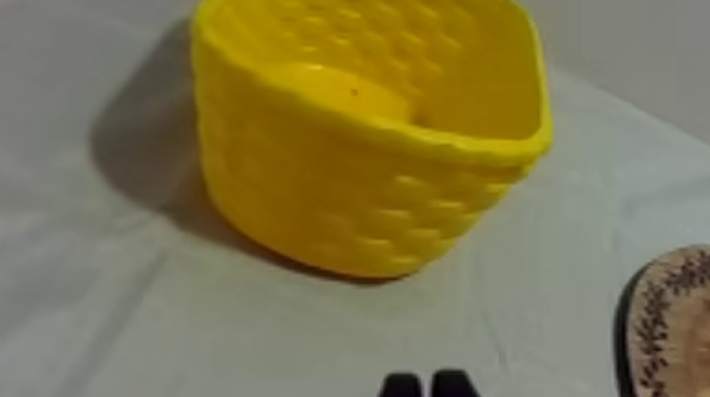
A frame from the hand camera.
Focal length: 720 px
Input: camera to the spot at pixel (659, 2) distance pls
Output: approximately 63.0 centimetres
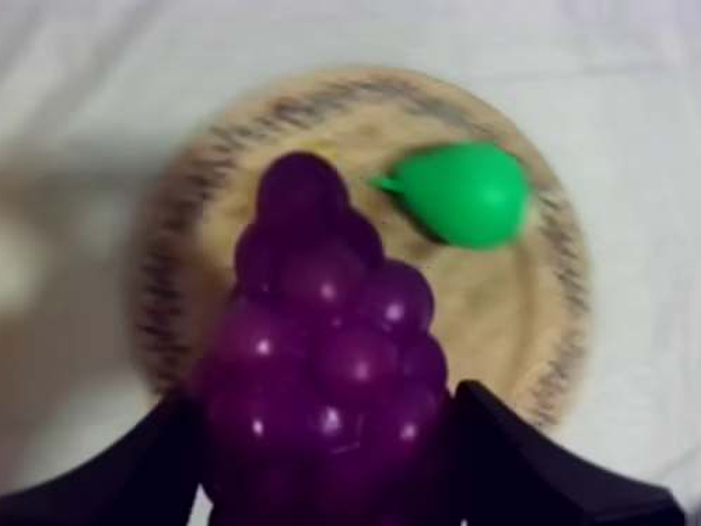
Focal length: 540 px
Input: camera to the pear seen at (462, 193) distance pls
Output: approximately 33.8 centimetres
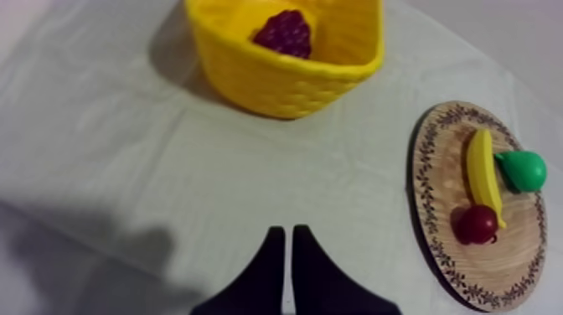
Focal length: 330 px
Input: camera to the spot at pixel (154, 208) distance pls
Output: approximately 28.8 centimetres
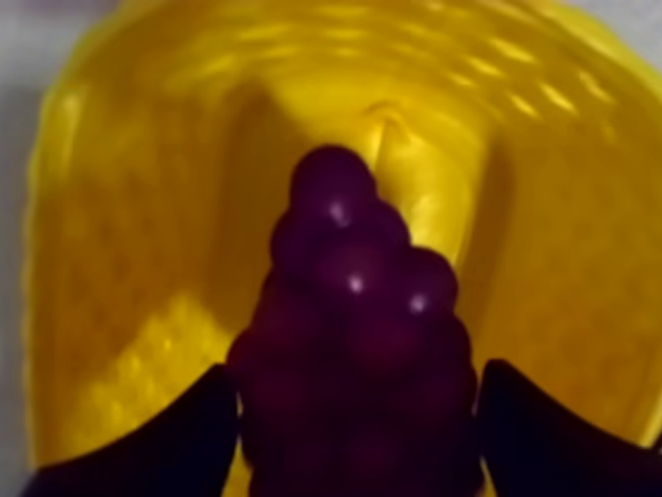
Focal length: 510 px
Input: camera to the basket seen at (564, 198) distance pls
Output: approximately 18.9 centimetres
